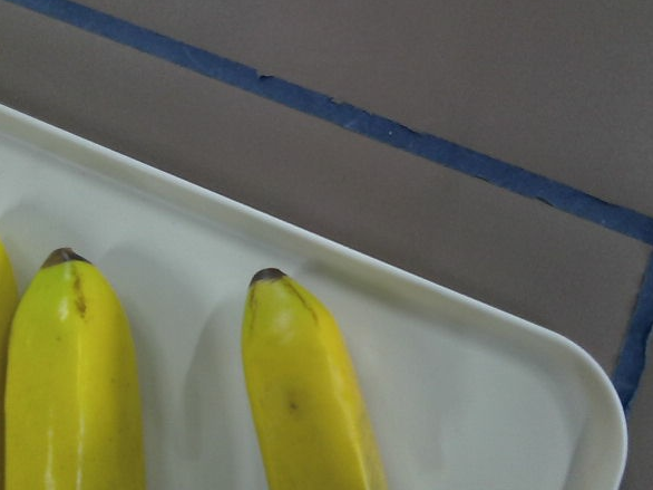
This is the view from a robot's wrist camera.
How far off is the surface at (525, 287) from whoever took this picture? Measure in m. Roughly is fine.
0.19

how far is the surface at (10, 313) from the surface at (126, 462) in real life
Measure in m. Roughly is fine.
0.07

depth check: the surface at (242, 28) beyond the surface at (10, 313)? (yes/no)
yes

